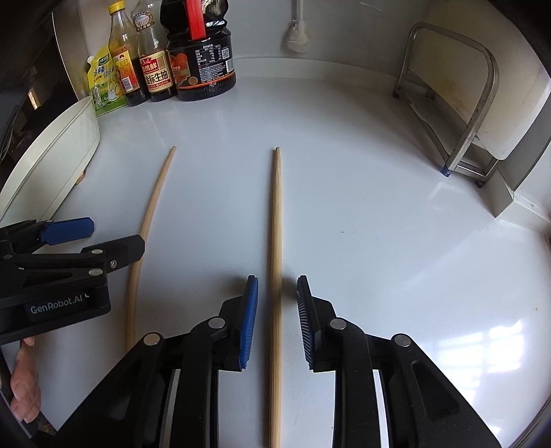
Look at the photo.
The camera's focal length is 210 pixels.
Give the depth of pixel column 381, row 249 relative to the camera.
14.0cm

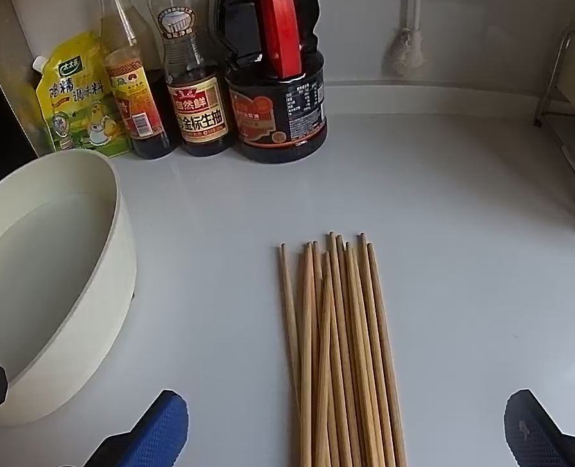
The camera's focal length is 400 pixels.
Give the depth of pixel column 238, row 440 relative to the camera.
24.4cm

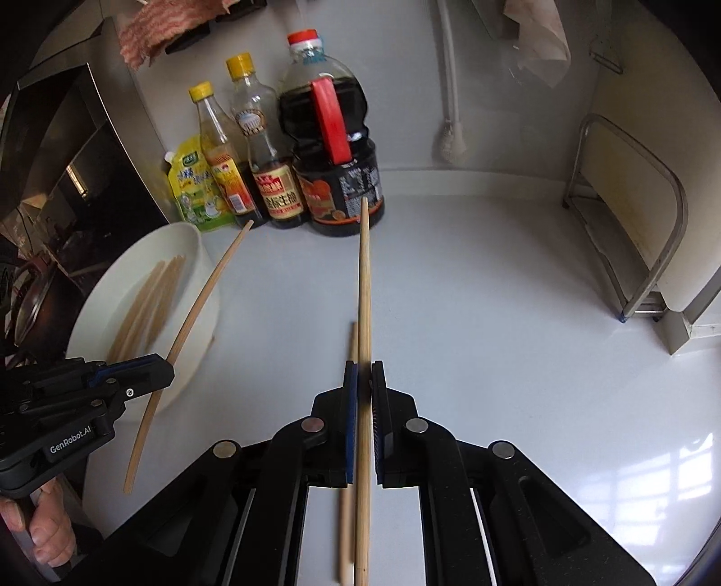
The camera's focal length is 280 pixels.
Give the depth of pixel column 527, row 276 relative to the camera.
26.4cm

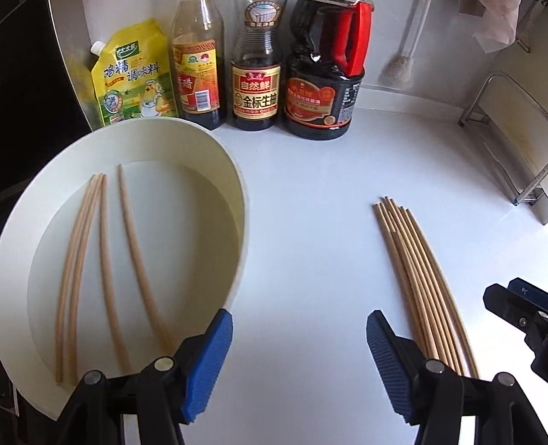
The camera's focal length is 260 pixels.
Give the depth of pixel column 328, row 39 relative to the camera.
24.3cm

